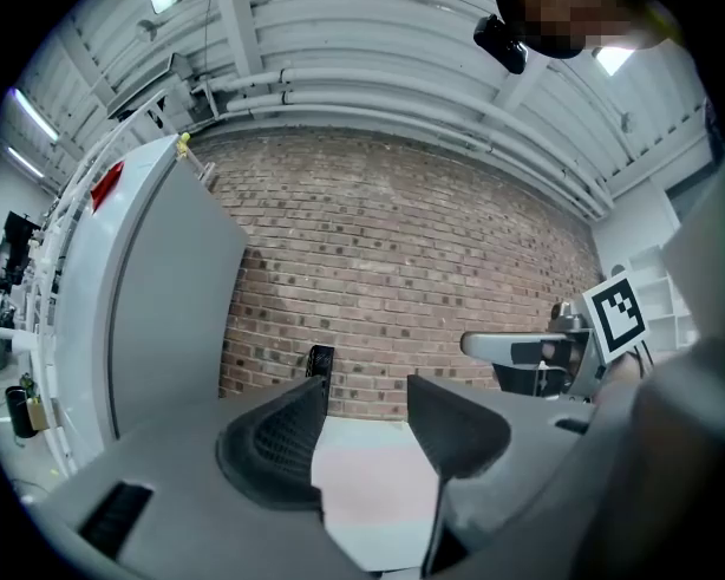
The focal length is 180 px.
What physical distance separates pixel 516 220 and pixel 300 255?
58.02 inches

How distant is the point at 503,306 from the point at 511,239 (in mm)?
492

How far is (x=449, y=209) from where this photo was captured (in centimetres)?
95.5

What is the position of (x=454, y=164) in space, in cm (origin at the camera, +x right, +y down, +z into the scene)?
(66.6, -91.8, 106.1)

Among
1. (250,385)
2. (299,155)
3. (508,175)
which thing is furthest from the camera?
(508,175)

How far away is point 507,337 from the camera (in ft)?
0.41

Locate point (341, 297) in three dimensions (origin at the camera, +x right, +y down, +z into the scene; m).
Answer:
(-0.093, 0.032, 0.795)

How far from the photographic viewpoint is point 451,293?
0.84m

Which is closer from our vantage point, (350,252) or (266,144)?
(350,252)

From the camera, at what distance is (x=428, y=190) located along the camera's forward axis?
97.1 centimetres

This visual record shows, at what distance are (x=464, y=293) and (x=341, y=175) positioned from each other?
3.137 ft

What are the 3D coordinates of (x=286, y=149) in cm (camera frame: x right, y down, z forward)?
(-51.5, -95.1, 96.9)

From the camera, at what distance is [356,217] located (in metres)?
0.89

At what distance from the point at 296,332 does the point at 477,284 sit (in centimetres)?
94.6

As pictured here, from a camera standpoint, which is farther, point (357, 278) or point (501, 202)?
point (501, 202)

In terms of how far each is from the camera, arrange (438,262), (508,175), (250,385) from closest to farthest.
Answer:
(250,385) < (438,262) < (508,175)

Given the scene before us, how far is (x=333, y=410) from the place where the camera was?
2.247ft

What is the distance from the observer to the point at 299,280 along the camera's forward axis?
79.4 centimetres

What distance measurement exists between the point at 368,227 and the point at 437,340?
0.65m

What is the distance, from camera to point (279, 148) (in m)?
0.97

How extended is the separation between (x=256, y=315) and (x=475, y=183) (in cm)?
159.0

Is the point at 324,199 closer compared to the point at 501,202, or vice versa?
the point at 324,199

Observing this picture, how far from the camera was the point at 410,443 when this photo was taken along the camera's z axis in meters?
0.53
